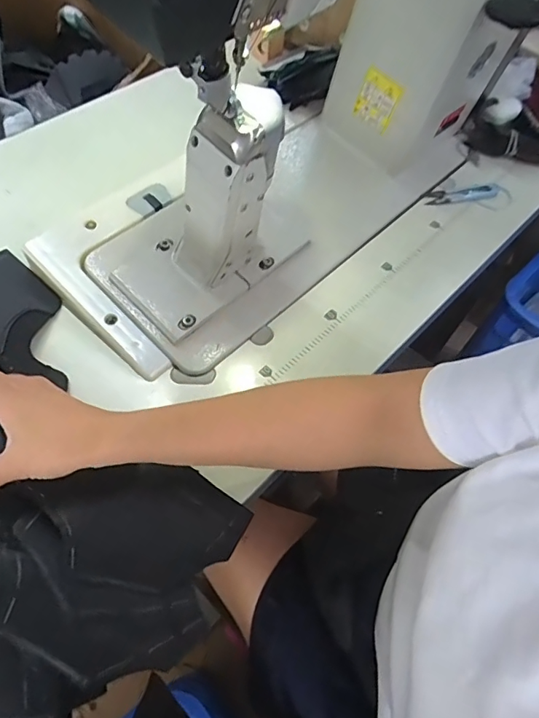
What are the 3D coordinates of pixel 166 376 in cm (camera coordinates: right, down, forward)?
(-9.7, 1.6, 45.3)

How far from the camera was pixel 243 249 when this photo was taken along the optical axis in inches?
19.66

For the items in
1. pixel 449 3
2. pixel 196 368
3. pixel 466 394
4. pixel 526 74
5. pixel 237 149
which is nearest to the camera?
pixel 466 394

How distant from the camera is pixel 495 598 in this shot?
0.843ft

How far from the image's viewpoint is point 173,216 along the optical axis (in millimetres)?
526

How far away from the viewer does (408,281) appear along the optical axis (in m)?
0.547

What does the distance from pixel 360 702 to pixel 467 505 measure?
0.248 meters

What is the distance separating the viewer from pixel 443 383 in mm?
311

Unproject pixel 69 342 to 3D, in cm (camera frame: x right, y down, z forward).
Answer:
(-19.4, -1.6, 46.5)

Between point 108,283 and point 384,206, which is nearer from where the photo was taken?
point 108,283

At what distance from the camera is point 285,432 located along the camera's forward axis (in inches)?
13.23

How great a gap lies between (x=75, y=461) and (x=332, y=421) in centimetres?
17.5

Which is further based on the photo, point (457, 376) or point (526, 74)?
point (526, 74)

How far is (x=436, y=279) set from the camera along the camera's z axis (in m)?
0.558

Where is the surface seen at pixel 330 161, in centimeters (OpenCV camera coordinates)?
(7.6, -24.7, 59.8)

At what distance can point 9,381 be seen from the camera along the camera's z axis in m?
0.335

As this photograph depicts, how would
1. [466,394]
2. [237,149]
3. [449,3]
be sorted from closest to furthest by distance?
[466,394] → [237,149] → [449,3]

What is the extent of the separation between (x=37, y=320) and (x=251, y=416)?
255mm

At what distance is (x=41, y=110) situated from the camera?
2.136ft

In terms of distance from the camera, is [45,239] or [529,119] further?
[529,119]

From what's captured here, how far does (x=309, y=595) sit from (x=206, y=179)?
407mm

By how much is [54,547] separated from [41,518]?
0.074ft

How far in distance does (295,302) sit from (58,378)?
24.2cm
